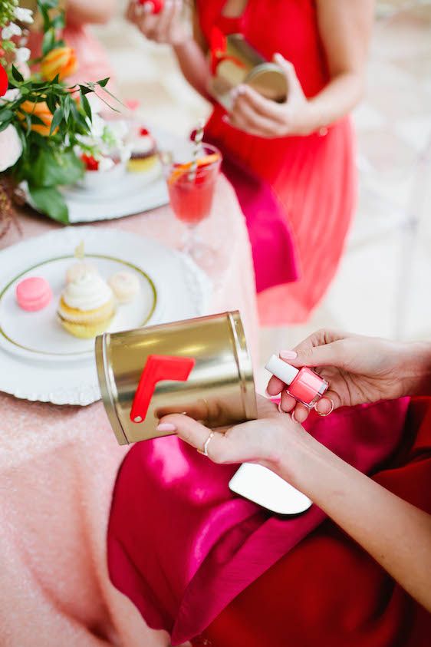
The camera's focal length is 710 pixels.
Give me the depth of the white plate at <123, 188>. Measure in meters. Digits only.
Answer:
1.098
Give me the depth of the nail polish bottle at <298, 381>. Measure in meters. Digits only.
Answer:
0.774
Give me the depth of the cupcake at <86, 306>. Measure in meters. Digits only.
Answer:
0.846
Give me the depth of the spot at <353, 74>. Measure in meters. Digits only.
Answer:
1.311
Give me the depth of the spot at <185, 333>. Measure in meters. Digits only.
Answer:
0.705
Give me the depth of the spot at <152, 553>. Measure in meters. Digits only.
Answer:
0.861
